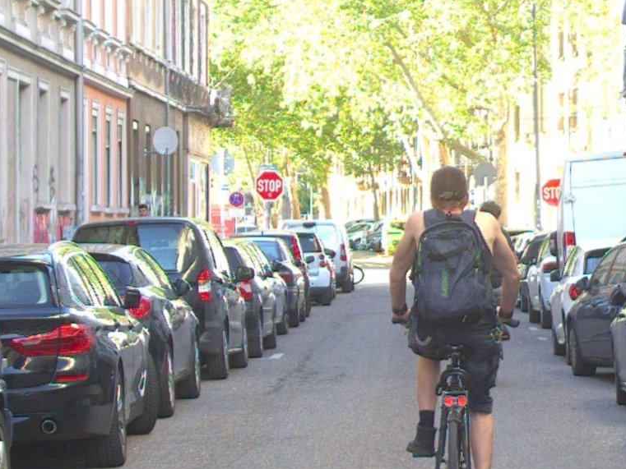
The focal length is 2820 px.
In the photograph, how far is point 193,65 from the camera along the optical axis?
6762 cm

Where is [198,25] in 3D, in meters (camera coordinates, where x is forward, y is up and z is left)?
(69.84, 5.13, 2.82)

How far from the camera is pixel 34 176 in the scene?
42.4 meters

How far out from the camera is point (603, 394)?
25.7m

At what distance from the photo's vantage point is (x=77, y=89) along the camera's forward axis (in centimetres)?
4747

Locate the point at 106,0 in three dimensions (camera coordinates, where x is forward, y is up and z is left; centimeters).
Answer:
(5072, 417, 369)

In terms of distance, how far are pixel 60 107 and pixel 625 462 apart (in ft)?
91.8

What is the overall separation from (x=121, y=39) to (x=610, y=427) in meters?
32.9

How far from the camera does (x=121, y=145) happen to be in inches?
2130

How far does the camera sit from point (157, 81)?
5952 cm

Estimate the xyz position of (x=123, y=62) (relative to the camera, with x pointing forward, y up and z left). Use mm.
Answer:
(53271, 3215, 3554)

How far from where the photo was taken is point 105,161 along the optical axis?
166 ft

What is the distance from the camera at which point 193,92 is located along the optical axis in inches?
2630

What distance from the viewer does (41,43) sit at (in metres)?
42.9

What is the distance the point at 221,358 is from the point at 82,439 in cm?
816
